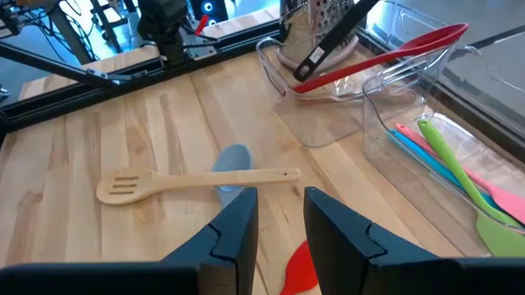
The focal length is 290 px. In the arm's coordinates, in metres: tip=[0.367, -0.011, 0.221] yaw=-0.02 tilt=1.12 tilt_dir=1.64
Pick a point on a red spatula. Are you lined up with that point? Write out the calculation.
Red spatula: pixel (300, 281)
Where the gripper would land if lowered vertically: below the picture
Error right in the picture ≈ -0.009 m
Error up in the picture ≈ 0.049 m
Picture right, in the arm's axes = (cos(yaw), sin(yaw)) = (cos(-0.02), sin(-0.02)) = (1.000, -0.020)
Picture up, in the arm's axes = (-sin(yaw), cos(yaw)) = (0.020, 1.000)
Move = error right × picture right + error up × picture up = -0.009 × (1.000, -0.020) + 0.049 × (0.020, 1.000) = (-0.008, 0.049) m
Goal = tip + move = (0.367, -0.011) + (-0.008, 0.049) = (0.359, 0.038) m
Distance to move = √((-0.008)² + 0.049²) = 0.050 m
Lined up (within 0.02 m)? 0.050 ≥ 0.02, so no
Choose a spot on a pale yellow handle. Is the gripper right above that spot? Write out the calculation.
Pale yellow handle: pixel (273, 175)
Where the gripper would land if lowered vertically: below the picture
Error right in the picture ≈ -0.029 m
Error up in the picture ≈ 0.167 m
Picture right, in the arm's axes = (cos(yaw), sin(yaw)) = (cos(-0.02), sin(-0.02)) = (1.000, -0.020)
Picture up, in the arm's axes = (-sin(yaw), cos(yaw)) = (0.020, 1.000)
Move = error right × picture right + error up × picture up = -0.029 × (1.000, -0.020) + 0.167 × (0.020, 1.000) = (-0.026, 0.168) m
Goal = tip + move = (0.367, -0.011) + (-0.026, 0.168) = (0.341, 0.157) m
Distance to move = √((-0.026)² + 0.168²) = 0.170 m
Lined up (within 0.02 m)? 0.170 ≥ 0.02, so no
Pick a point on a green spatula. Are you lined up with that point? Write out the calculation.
Green spatula: pixel (507, 243)
Where the gripper would land if lowered vertically: below the picture
Error right in the picture ≈ 0.204 m
Error up in the picture ≈ 0.072 m
Picture right, in the arm's axes = (cos(yaw), sin(yaw)) = (cos(-0.02), sin(-0.02)) = (1.000, -0.020)
Picture up, in the arm's axes = (-sin(yaw), cos(yaw)) = (0.020, 1.000)
Move = error right × picture right + error up × picture up = 0.204 × (1.000, -0.020) + 0.072 × (0.020, 1.000) = (0.205, 0.068) m
Goal = tip + move = (0.367, -0.011) + (0.205, 0.068) = (0.572, 0.057) m
Distance to move = √(0.205² + 0.068²) = 0.216 m
Lined up (within 0.02 m)? 0.216 ≥ 0.02, so no
